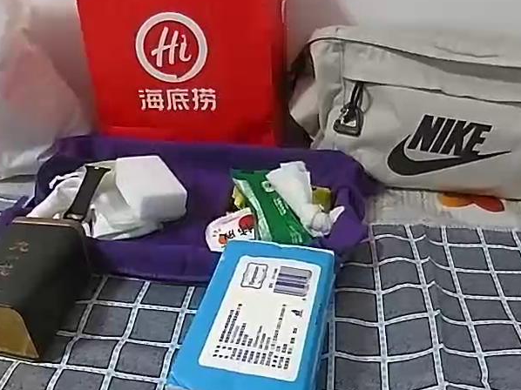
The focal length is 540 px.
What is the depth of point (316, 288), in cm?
39.2
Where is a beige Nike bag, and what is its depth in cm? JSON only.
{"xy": [449, 110], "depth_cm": 54.8}
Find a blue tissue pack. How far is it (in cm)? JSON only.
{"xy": [240, 382], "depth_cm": 32.5}
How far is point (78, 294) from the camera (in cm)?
47.0
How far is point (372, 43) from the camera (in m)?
0.550
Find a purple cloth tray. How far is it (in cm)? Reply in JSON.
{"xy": [172, 252], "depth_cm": 47.0}
